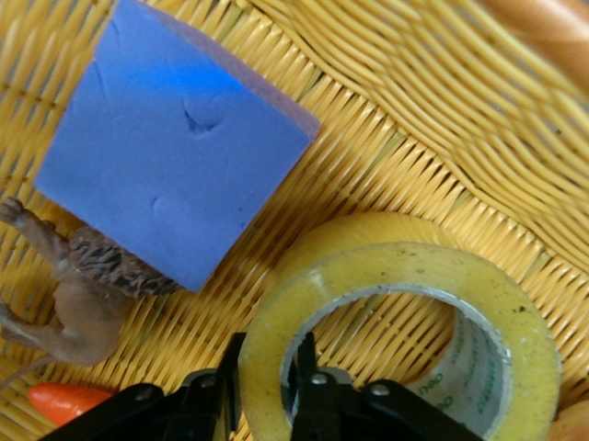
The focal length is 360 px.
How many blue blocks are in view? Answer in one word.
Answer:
One
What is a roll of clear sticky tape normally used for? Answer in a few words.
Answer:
Sealing or sticking things together
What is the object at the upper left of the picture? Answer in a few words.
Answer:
A blue foam-like block
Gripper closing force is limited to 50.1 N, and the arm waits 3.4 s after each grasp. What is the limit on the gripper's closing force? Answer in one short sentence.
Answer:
The gripper's closing force is limited to 50.1 N.
Camera-to-point at (516,417) range, in cm? Answer in JSON.
Answer:
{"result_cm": 12.1}
Need depth of the tape located at (406,317) from the camera. [cm] Answer in JSON.
Answer:
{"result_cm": 16.3}
